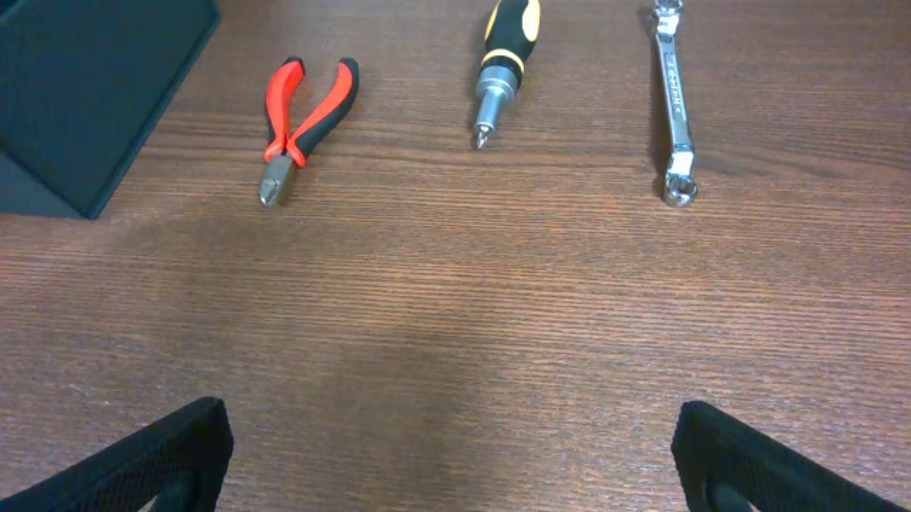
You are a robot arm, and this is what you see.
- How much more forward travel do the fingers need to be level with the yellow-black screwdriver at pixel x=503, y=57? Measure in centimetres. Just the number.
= 20.8
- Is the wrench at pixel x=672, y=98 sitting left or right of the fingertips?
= right
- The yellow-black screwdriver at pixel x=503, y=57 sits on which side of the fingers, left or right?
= right
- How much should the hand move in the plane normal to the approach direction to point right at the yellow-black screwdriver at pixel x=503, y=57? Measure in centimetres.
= right by 2.8, then up by 6.4
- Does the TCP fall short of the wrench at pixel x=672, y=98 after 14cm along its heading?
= Yep
